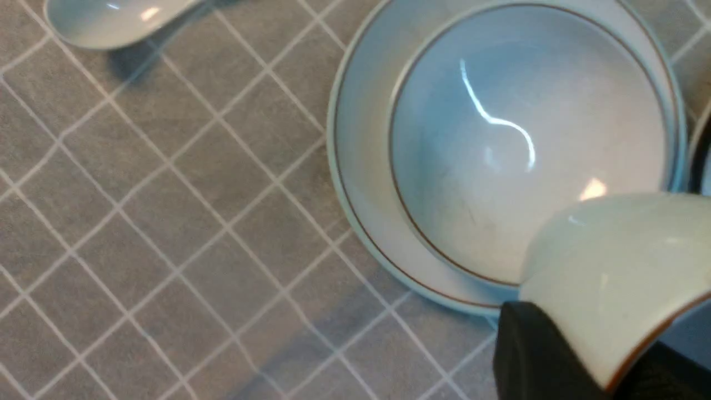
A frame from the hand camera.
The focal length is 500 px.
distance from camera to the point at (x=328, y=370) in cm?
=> 28.7 centimeters.
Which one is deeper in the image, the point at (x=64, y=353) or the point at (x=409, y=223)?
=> The point at (x=64, y=353).
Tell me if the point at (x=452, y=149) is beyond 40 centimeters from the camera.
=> No.
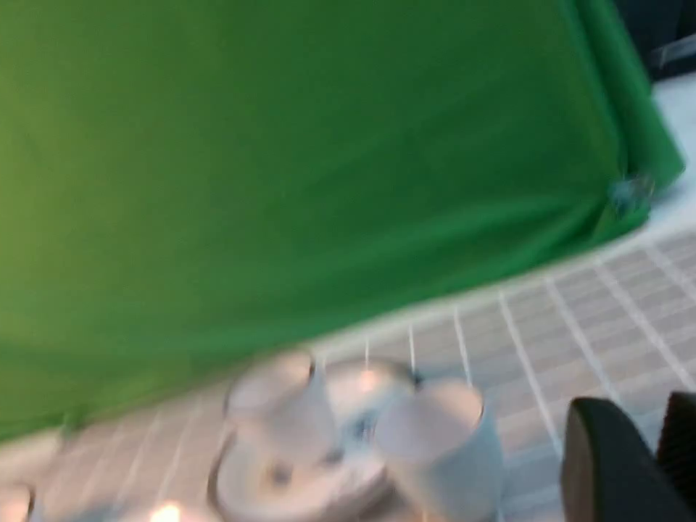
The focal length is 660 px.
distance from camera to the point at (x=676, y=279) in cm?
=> 51.7 centimeters.
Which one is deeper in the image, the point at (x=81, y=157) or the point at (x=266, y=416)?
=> The point at (x=81, y=157).
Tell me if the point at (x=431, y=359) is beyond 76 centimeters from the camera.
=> No.
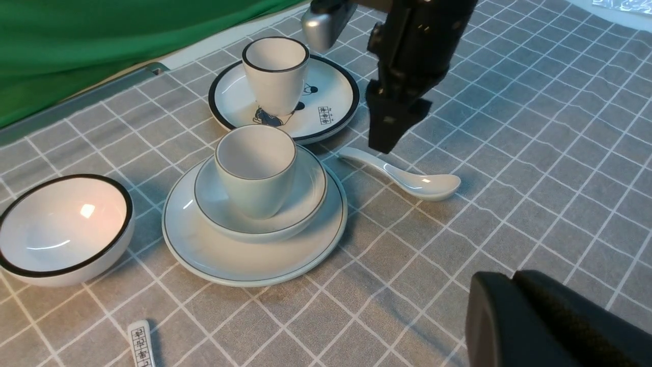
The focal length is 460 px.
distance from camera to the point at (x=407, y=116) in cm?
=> 40.0 centimeters.
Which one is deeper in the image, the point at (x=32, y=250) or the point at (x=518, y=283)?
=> The point at (x=32, y=250).
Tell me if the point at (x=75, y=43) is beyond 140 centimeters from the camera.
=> No.
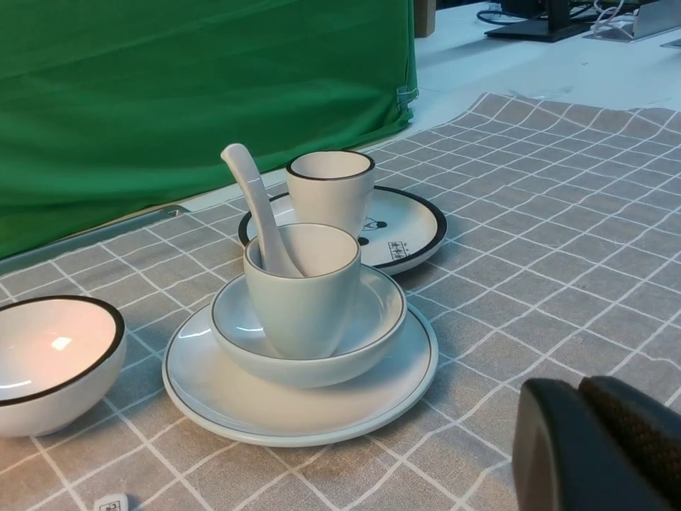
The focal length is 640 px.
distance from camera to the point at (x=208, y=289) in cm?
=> 53.1 centimeters.
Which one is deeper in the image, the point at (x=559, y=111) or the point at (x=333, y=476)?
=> The point at (x=559, y=111).
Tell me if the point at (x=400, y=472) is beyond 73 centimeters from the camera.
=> No.
